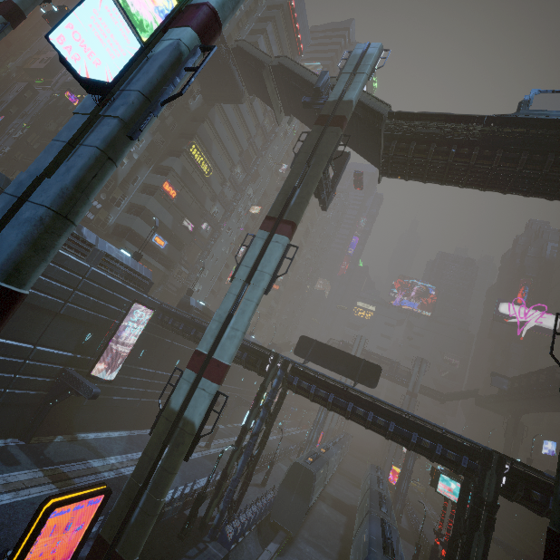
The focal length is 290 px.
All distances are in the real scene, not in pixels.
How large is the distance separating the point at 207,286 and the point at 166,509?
37.6 m

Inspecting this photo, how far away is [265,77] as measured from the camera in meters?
27.7

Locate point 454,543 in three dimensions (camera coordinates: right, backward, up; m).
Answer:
(10.09, -17.03, -15.25)

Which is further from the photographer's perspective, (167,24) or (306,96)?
(306,96)

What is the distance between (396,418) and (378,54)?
26.1 m

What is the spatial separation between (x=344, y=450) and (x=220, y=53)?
6758 cm

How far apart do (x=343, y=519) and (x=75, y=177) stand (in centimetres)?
4358

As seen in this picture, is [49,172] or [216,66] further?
[216,66]

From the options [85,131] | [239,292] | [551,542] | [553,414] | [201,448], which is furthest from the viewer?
[553,414]

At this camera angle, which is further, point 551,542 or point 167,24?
point 551,542

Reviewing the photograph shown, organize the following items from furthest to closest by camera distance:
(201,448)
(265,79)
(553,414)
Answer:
(553,414), (201,448), (265,79)

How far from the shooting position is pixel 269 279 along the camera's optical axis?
16639 millimetres

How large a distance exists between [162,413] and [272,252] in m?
10.3

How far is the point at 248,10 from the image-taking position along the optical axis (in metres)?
42.3

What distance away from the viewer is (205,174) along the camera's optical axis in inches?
1572

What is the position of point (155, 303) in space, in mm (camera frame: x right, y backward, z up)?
(-11342, -26346, -2100)

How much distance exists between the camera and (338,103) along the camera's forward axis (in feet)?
67.5

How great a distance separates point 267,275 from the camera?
16.5 metres

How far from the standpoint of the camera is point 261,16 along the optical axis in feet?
145

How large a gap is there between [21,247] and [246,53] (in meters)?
32.3

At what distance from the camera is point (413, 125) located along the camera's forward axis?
20.0 meters

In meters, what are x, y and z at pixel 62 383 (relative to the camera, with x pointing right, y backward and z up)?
(-15.08, -20.08, -7.17)

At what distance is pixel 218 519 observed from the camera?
1874 cm
